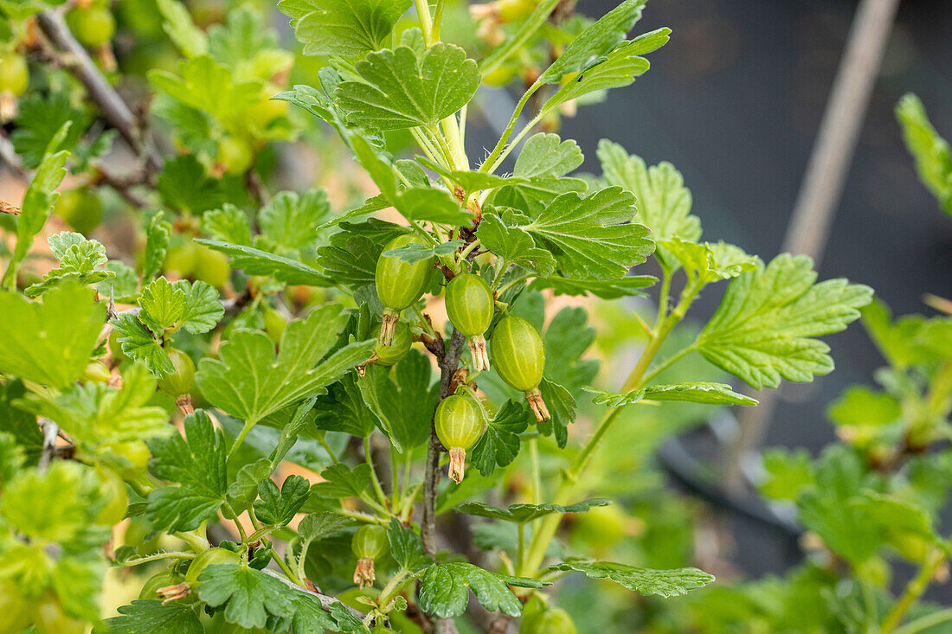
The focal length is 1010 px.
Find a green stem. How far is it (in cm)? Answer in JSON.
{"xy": [599, 436], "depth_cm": 23.2}
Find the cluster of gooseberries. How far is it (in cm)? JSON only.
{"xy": [470, 323], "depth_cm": 19.0}
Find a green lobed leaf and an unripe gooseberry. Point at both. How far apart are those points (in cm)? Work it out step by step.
Green lobed leaf: pixel (279, 374), depth ≈ 19.1 cm
Unripe gooseberry: pixel (399, 283), depth ≈ 19.1 cm
Offset in the image plane ≈ 2.9 cm
Depth offset = 19.1 - 19.1 = 0.0 cm
Distance = √(offset in the image plane² + depth offset²) = √(2.9² + 0.0²) = 2.9 cm
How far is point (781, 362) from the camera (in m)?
0.228
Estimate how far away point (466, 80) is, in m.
0.185
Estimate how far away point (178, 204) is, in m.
0.291
